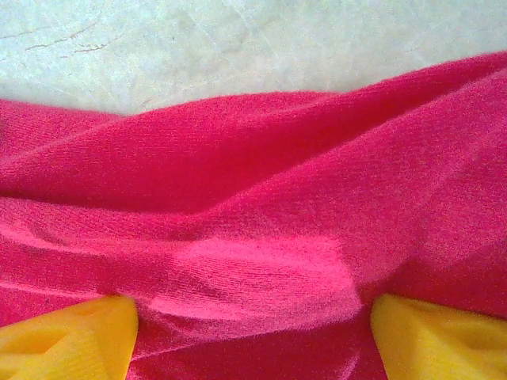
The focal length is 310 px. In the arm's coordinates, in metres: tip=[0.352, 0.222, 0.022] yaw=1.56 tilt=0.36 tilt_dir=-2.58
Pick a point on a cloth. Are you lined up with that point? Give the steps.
Cloth: at (254, 218)
Going straight down, the gripper lands at: (254, 308)
Gap right in the image ~ 0.002 m
Gap up in the image ~ 0.030 m
Image right, in the arm's axes = (cos(yaw), sin(yaw)) = (cos(1.56), sin(1.56)) = (0.011, 1.000)
Image up, in the arm's axes = (-sin(yaw), cos(yaw)) = (-1.000, 0.011)
Move = gap right * image right + gap up * image up = 0.002 * (0.011, 1.000) + 0.030 * (-1.000, 0.011) = (-0.030, 0.002) m
Goal = tip + move = (0.352, 0.222) + (-0.030, 0.002) = (0.322, 0.224) m
Length of the move = sqrt((-0.030)**2 + 0.002**2) = 0.030 m
Lined up (within 0.02 m)? 0.030 >= 0.02, so no
